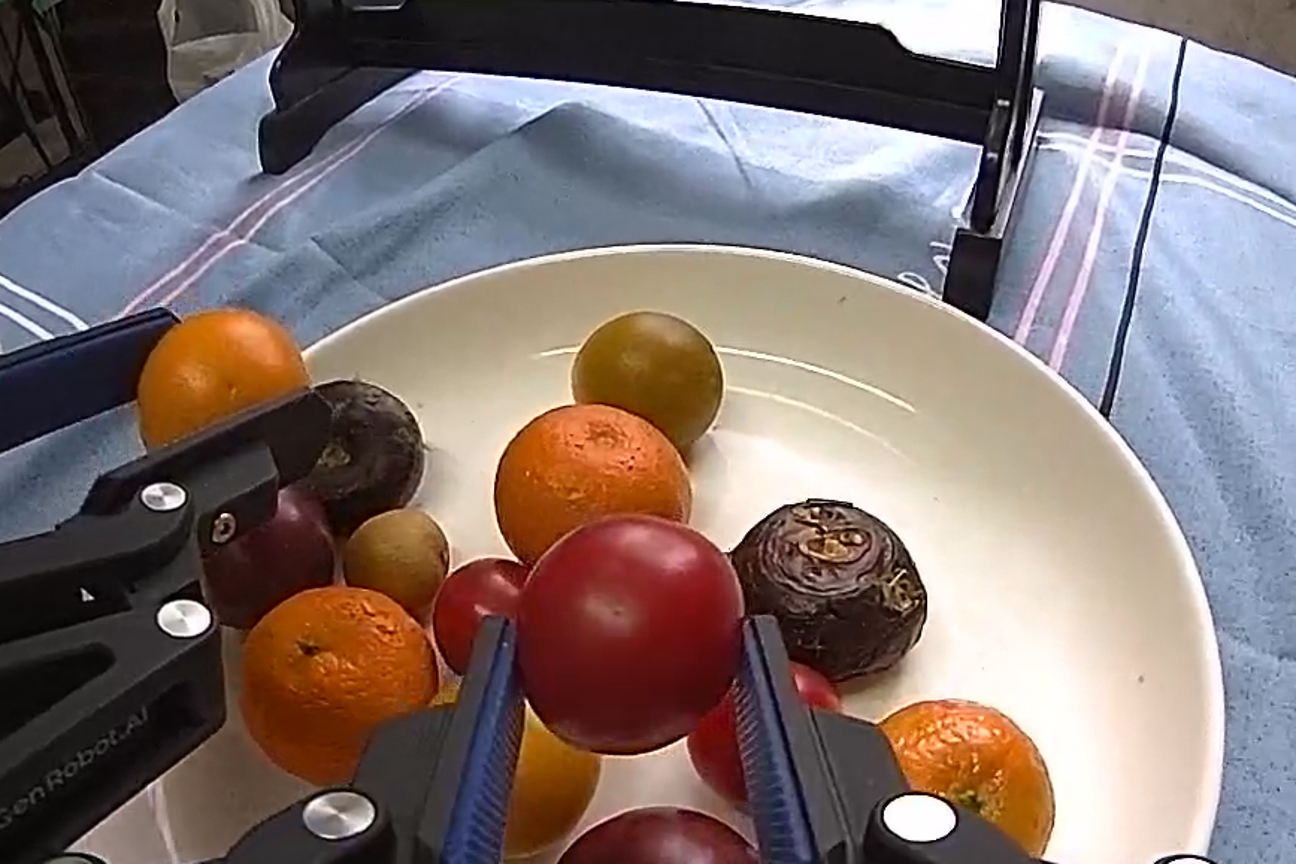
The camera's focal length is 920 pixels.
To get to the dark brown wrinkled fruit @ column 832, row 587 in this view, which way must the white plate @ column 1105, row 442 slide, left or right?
Left.

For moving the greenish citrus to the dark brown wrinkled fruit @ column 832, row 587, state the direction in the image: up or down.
Down.

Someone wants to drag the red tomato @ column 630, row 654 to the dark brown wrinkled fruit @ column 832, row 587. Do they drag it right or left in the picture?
Right.

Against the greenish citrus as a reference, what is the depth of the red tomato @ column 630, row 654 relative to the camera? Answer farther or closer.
Closer.

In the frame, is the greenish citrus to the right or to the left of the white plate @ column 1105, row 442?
Left.

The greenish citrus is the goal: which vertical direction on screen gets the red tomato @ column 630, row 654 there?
Up.

